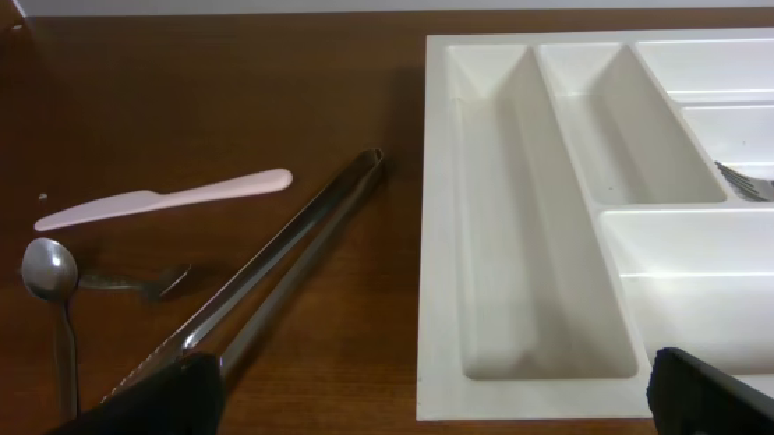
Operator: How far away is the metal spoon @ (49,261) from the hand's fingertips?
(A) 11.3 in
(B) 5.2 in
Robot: A
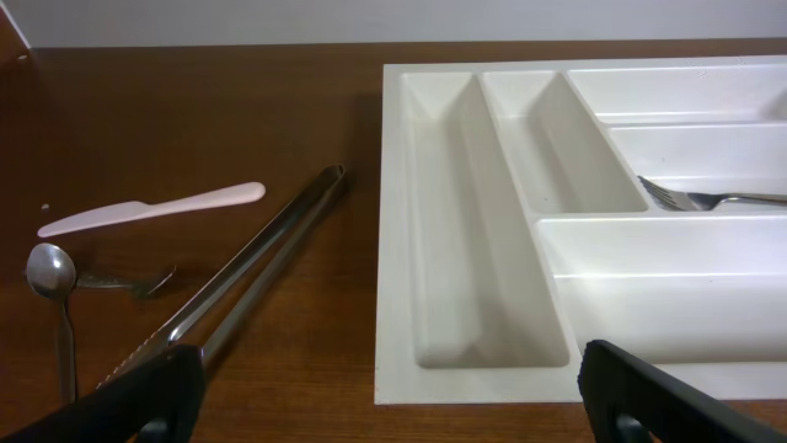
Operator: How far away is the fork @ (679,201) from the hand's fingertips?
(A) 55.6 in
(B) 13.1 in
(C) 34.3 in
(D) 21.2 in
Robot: B
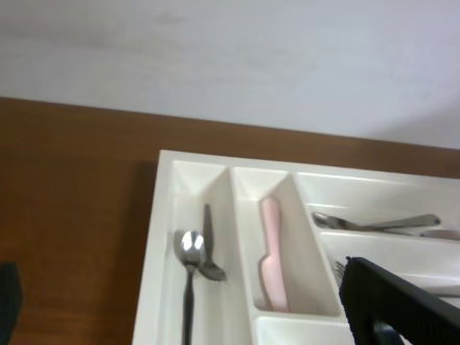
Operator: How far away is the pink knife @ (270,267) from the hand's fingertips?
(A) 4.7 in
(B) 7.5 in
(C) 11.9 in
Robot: C
